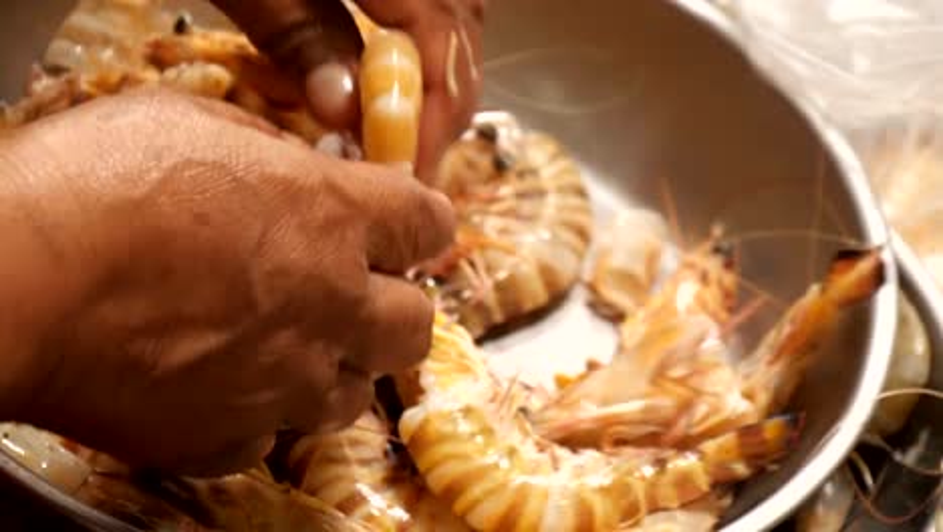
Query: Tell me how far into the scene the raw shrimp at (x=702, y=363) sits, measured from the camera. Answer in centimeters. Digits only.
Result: 58
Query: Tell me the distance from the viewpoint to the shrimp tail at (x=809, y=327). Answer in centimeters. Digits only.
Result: 57
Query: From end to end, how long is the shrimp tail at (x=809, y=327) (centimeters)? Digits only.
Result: 6
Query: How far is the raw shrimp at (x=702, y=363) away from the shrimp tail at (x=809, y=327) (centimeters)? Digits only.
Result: 3
